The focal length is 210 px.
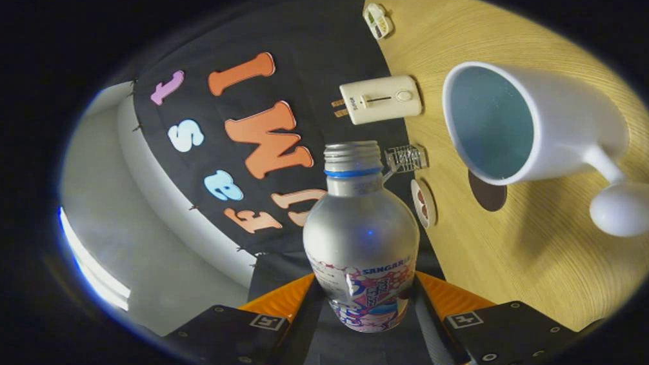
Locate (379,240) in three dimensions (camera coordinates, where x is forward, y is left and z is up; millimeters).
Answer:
(92, -25, -31)

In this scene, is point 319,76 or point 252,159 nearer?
point 319,76

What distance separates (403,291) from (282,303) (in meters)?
0.073

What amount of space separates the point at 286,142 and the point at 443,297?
90.2cm

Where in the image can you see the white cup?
[535, 122]

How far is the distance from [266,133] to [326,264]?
873 millimetres

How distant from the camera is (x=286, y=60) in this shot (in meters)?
0.644

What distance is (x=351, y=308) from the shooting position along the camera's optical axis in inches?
4.22

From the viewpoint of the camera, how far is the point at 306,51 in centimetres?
61.5

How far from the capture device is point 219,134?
887 millimetres

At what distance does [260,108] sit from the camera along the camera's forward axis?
787 mm

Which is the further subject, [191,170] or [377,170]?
[191,170]

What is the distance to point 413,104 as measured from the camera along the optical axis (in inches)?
16.05

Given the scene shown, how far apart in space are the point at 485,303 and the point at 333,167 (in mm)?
116

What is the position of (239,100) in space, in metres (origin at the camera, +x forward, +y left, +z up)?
(0.767, 0.366, 0.389)

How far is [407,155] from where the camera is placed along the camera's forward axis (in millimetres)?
602

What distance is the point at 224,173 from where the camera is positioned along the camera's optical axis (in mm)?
1068

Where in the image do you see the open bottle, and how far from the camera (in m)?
[361, 238], 0.093 m

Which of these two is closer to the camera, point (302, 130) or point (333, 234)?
point (333, 234)
